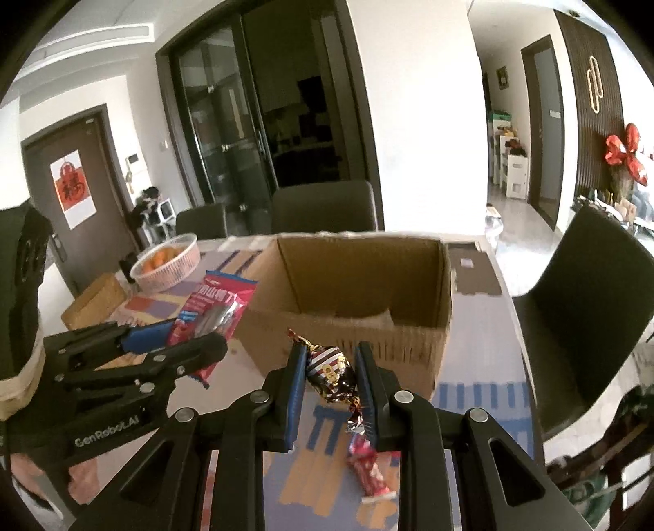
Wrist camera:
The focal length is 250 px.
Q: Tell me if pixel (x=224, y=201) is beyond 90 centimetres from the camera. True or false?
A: true
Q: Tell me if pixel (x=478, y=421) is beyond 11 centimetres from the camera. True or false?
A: false
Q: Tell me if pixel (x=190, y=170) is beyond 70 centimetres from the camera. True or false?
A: true
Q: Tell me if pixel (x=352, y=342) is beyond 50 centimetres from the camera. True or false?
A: false
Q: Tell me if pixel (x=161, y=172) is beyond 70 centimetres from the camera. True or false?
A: true
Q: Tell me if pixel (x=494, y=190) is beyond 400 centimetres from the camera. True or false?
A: false
